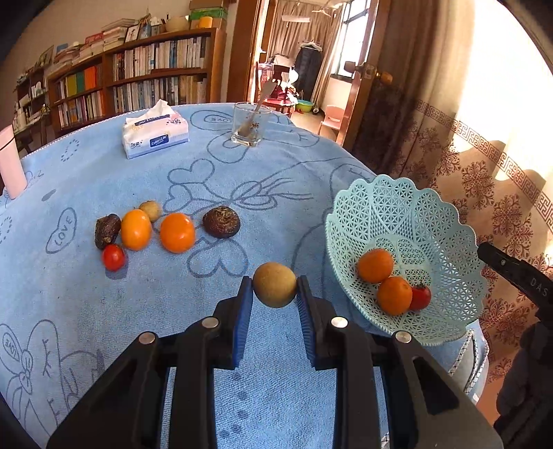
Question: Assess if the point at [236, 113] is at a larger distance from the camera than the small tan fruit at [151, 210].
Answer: Yes

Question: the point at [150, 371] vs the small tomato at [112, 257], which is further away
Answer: Probably the small tomato at [112, 257].

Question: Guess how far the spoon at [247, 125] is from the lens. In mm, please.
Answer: Close to 358 mm.

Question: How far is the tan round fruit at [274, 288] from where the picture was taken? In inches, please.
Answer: That's 4 in.

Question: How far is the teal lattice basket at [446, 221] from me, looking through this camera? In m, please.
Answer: 0.22 m or so.

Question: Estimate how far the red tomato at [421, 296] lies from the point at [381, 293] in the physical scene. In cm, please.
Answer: About 5 cm.

